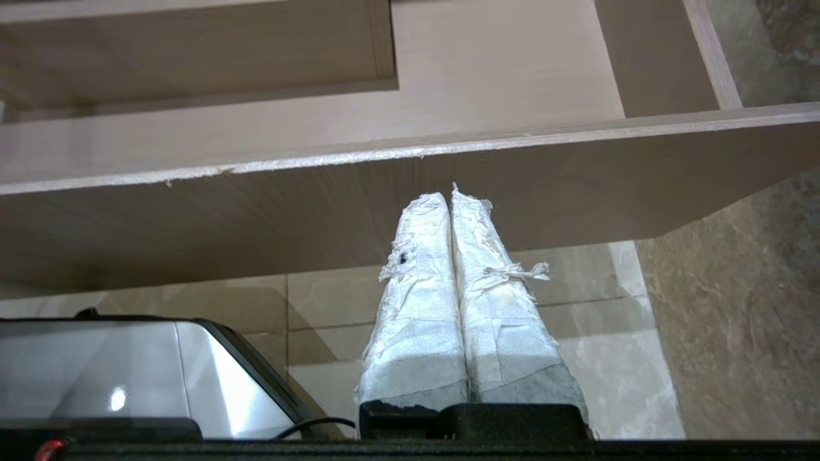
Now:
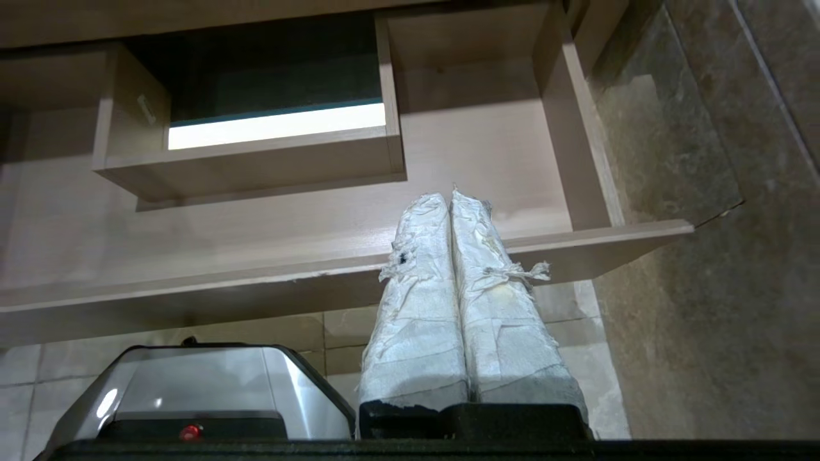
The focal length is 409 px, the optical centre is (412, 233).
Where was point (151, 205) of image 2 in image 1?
[30, 115]
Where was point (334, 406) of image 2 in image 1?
[277, 411]
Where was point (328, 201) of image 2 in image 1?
[284, 115]
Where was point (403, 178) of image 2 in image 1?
[394, 86]
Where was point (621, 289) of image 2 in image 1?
[686, 256]
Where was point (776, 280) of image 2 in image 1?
out of view
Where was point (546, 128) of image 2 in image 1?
[597, 23]
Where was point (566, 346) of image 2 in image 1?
[602, 333]
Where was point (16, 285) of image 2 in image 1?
out of view
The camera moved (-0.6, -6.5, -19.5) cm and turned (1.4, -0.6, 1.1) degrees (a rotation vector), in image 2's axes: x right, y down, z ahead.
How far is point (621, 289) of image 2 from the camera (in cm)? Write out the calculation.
Same point in image 1: (686, 256)
Lens distortion: small
Without the rotation = (686, 256) rotated by (-1.4, 0.6, -1.1) degrees = (693, 261)
Disparity in x = 693 - 621 = 72 px
Pixels from centre = 693 - 412 = 281 px
Depth = (focal length · move right - pixels from centre · move ahead) / disparity = (409 · (-0.6) - 281 · (-19.5)) / 72 = (-245.4 - (-5479.5)) / 72 = 5234.1 / 72 = 72.7 cm
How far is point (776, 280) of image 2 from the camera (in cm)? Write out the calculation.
Same point in image 1: out of view, so can't triangulate
Estimated depth ≈ 40.7 cm
